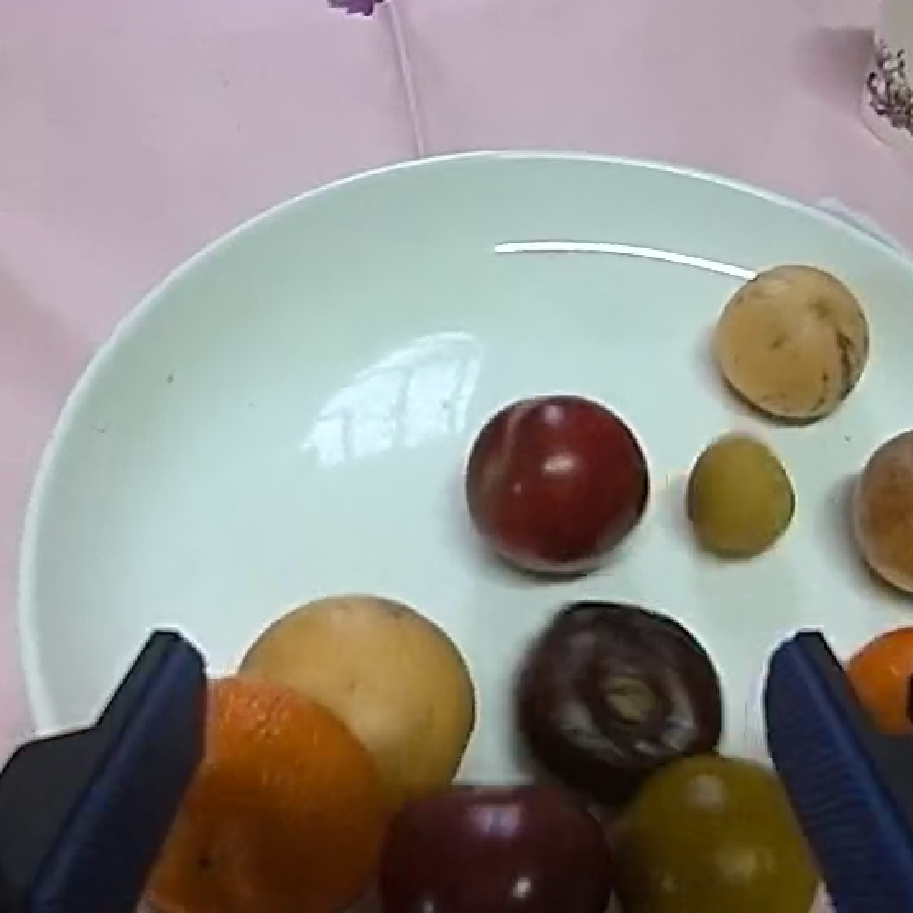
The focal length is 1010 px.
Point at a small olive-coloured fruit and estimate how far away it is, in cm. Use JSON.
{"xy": [742, 499], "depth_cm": 22.6}
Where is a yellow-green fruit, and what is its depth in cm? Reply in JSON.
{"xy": [714, 869], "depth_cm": 15.3}
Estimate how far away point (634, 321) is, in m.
0.286
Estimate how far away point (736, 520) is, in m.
0.227
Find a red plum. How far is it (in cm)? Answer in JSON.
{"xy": [558, 482], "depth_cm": 20.8}
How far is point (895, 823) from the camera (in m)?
0.078
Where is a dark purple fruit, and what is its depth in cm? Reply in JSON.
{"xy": [624, 699], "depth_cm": 18.3}
